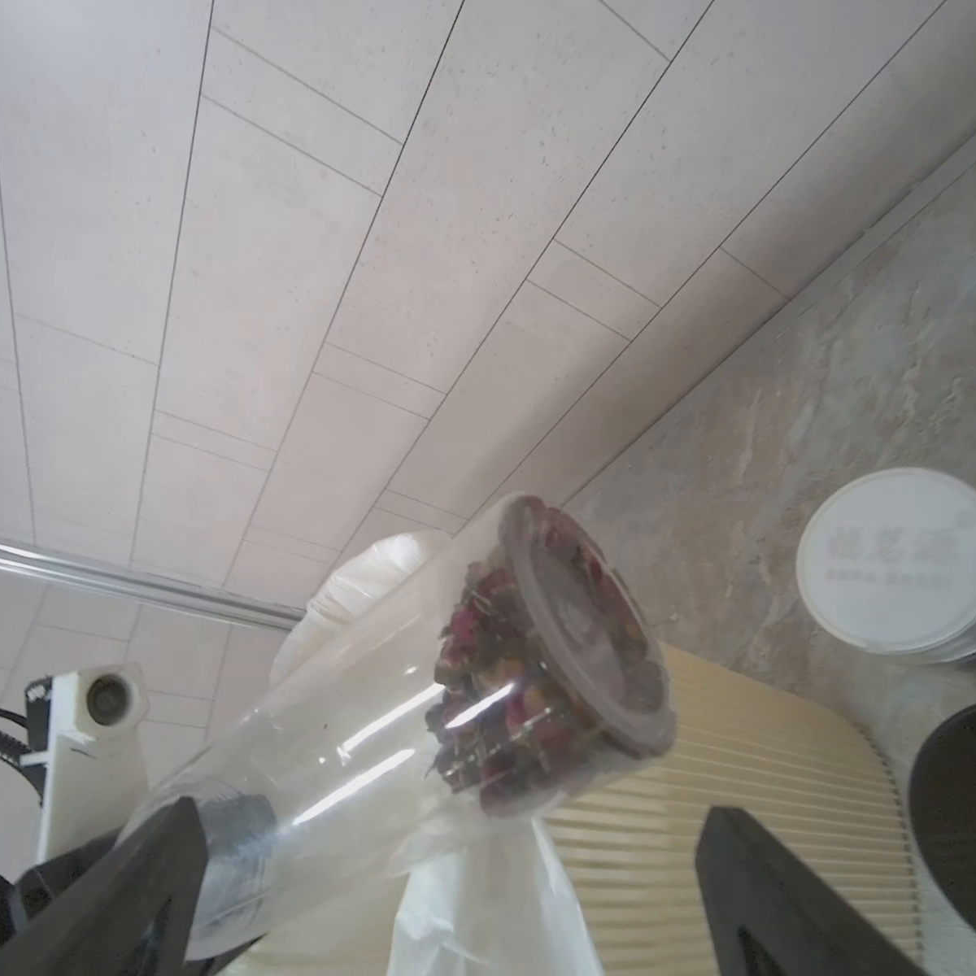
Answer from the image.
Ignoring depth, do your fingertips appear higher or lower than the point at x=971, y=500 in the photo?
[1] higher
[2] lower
[2] lower
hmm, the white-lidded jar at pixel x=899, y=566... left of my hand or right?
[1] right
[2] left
[1] right
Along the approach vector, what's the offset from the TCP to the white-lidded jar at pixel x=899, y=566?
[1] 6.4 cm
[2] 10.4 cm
[2] 10.4 cm
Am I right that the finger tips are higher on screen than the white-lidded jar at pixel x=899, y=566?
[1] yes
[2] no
[2] no
